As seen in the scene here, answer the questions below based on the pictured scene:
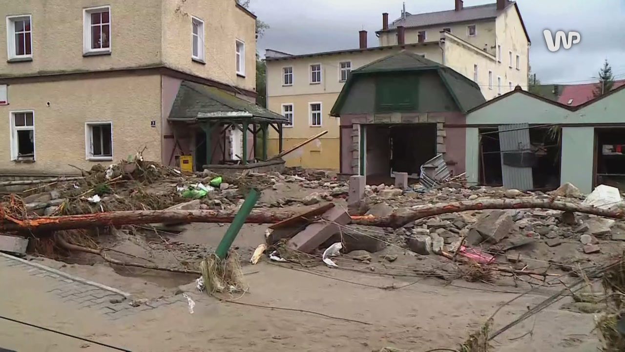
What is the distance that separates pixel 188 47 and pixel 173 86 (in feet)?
5.53

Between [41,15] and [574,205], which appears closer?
[574,205]

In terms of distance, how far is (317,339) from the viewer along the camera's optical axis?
479 centimetres

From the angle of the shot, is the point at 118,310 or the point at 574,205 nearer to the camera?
the point at 118,310

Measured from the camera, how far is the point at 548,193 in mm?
14992

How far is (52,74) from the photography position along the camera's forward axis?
63.1ft

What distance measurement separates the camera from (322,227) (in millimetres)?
8250

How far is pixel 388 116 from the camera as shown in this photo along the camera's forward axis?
777 inches

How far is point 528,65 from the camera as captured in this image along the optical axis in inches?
1864

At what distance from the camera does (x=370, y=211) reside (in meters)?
9.84

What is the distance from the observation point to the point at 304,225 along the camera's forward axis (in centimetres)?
852

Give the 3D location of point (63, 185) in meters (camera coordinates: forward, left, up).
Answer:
(13.41, 6.14, -0.22)

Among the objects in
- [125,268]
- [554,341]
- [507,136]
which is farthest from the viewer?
[507,136]

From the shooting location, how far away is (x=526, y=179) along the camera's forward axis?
17531 mm

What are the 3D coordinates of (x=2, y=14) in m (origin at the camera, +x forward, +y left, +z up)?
(19.91, 11.34, 5.88)

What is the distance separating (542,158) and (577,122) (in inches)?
115

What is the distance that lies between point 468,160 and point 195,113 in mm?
9261

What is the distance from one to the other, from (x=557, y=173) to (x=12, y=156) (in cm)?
1959

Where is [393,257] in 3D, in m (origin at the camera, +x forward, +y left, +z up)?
(8.21, -1.22, -1.23)

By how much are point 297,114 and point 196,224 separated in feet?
78.7

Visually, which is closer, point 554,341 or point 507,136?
point 554,341

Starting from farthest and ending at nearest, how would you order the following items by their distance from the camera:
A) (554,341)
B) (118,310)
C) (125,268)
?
(125,268)
(118,310)
(554,341)

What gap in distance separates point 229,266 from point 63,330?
6.50 feet
